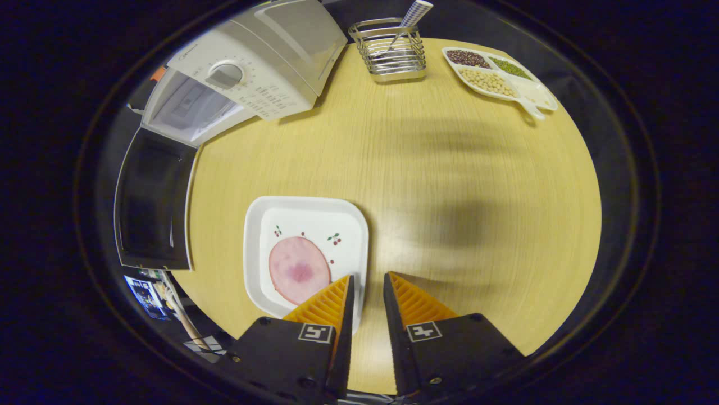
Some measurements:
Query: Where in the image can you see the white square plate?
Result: (306,225)
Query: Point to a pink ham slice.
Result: (299,270)
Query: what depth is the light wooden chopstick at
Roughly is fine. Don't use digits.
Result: Not visible
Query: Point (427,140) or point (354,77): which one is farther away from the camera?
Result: Point (354,77)
